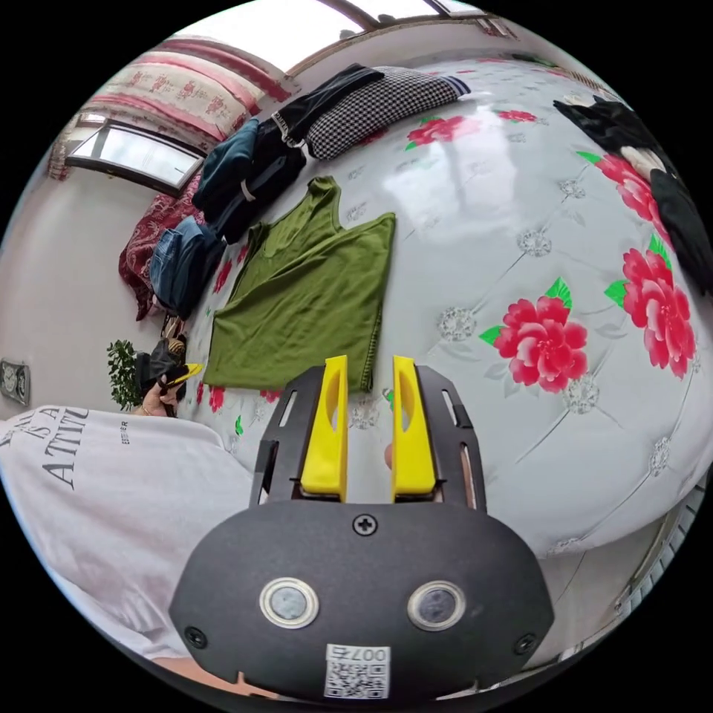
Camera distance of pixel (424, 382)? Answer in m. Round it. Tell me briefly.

That's 0.10 m.

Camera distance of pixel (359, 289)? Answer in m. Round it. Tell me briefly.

That's 0.23 m.

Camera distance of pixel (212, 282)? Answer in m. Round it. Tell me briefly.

That's 0.70 m.

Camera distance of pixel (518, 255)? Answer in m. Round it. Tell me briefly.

That's 0.14 m.

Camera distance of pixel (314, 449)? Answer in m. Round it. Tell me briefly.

That's 0.07 m.

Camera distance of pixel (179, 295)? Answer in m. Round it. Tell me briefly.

That's 0.66 m.

